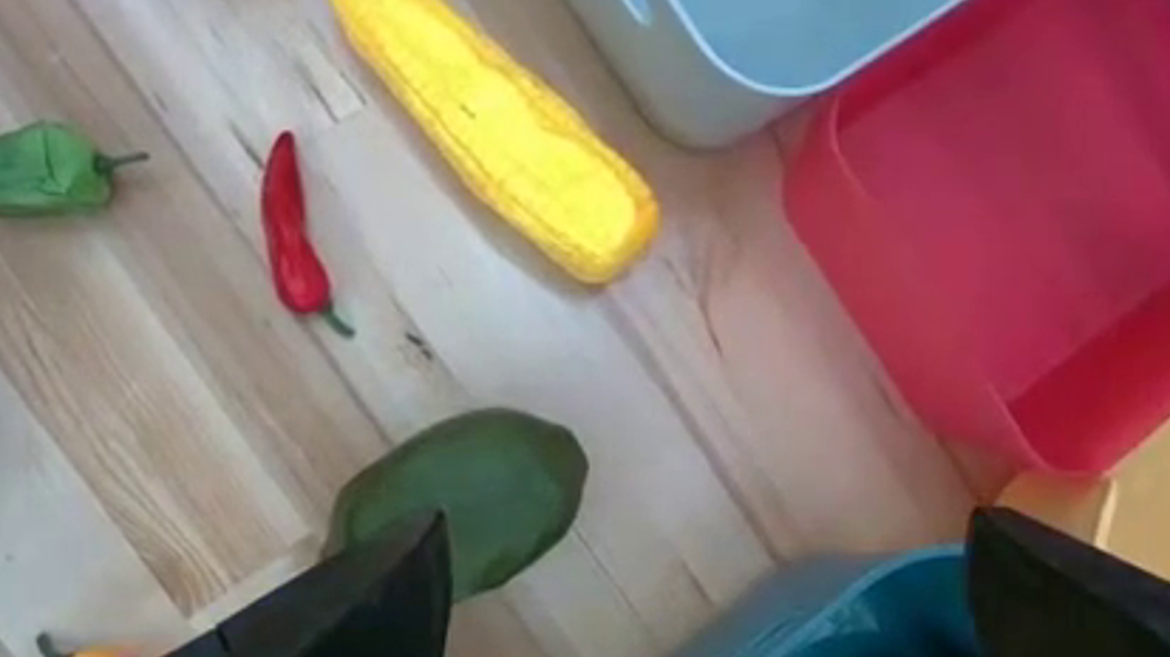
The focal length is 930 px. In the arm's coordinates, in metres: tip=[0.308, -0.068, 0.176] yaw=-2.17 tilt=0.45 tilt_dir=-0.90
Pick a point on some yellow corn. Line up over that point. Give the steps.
Yellow corn: pixel (497, 114)
Spot straight below the gripper: (586, 501)
Offset right in the image ≈ -0.027 m
Offset up in the image ≈ 0.106 m
Image right, in the arm's axes = (cos(yaw), sin(yaw)) = (cos(-2.17), sin(-2.17)) = (-0.564, -0.826)
Image up, in the arm's axes = (-sin(yaw), cos(yaw)) = (0.826, -0.564)
Move = offset right × image right + offset up × image up = -0.027 × (-0.564, -0.826) + 0.106 × (0.826, -0.564) = (0.103, -0.037) m
New position = tip + move = (0.308, -0.068) + (0.103, -0.037) = (0.411, -0.105) m
Length of the move = √(0.103² + (-0.037)²) = 0.109 m
Already lined up (within 0.02 m)? 0.109 ≥ 0.02, so no
